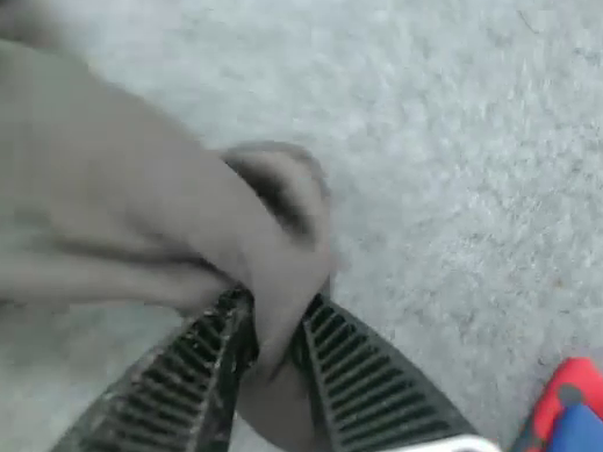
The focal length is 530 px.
Relative to the camera, the point at (267, 70) sits at a depth of 21.4 cm.
The point at (316, 323) is at a depth of 12.4 cm.
In camera coordinates, the point at (518, 372) has a depth of 23.0 cm.
The distance separating the point at (267, 70) and the point at (393, 266) is roughly 9.6 cm.
The segment joining the point at (489, 145) and the point at (518, 372) has a length of 10.0 cm.
distance from the point at (316, 323) to the point at (234, 33) is roughly 13.7 cm
The point at (393, 266) has a depth from the camera of 22.1 cm.
